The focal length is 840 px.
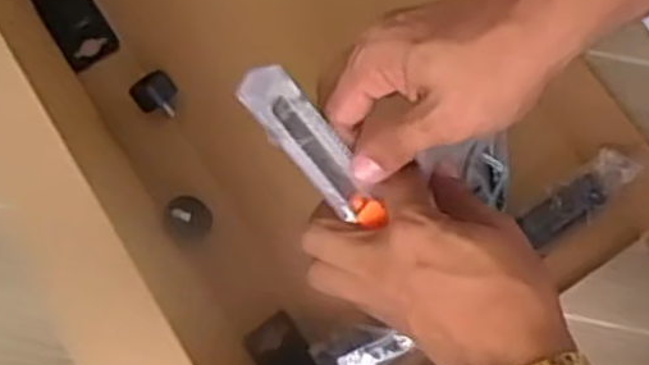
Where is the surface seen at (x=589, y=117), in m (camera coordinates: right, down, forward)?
(0.194, -0.048, 0.601)

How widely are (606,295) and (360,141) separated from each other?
0.830ft

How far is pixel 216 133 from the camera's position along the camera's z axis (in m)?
0.652

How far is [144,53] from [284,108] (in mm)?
303

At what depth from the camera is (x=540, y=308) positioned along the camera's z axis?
1.236ft

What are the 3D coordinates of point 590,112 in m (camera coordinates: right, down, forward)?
(0.195, -0.052, 0.602)

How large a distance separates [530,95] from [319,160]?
10.5 cm

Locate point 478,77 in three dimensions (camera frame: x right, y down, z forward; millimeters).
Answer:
(68, -47, 371)

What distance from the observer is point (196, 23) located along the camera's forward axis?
0.669m

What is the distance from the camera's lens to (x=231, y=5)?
670 millimetres

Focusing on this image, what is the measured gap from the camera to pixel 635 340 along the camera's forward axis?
0.555 meters

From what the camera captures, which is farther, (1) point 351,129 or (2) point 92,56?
(2) point 92,56

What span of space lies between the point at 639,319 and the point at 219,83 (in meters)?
0.354

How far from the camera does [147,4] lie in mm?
676

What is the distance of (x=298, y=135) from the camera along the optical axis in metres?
0.400

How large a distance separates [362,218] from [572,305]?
0.216m

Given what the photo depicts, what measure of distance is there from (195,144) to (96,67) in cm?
9.8

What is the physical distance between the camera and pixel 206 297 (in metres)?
0.590

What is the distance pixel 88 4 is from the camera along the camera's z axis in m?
0.687
